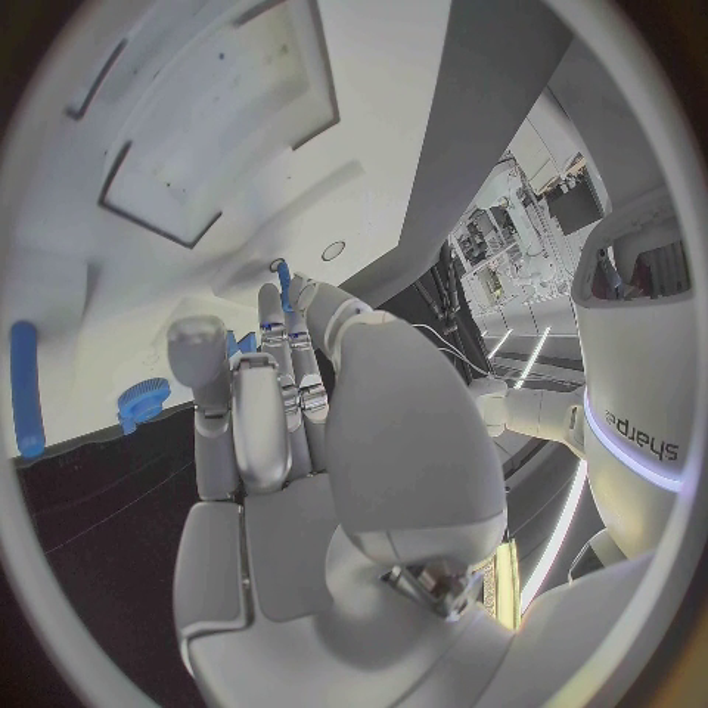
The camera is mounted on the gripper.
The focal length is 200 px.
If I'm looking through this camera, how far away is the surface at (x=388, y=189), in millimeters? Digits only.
129
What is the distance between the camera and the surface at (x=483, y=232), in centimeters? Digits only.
282.6
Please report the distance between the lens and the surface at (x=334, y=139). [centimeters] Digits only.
7.1
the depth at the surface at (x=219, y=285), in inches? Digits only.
4.3
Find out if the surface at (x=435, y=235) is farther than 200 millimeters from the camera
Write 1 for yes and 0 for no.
1
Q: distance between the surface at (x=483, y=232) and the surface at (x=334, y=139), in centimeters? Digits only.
405.0
